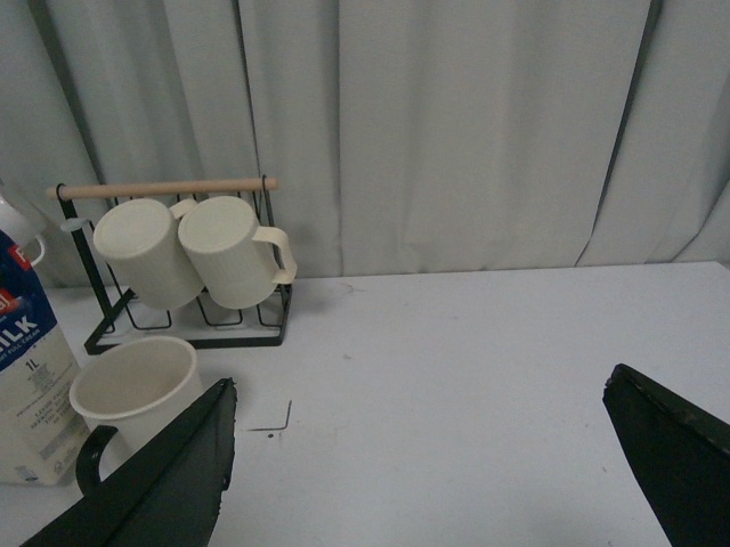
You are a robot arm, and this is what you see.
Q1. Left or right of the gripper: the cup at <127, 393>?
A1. left

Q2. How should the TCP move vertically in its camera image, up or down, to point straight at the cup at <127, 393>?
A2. down

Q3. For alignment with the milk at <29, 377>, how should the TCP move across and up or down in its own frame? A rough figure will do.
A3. 25 cm to the left and 15 cm down

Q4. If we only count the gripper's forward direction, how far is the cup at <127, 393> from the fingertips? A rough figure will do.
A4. 22 cm

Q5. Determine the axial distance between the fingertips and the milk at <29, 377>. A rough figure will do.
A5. 17 cm

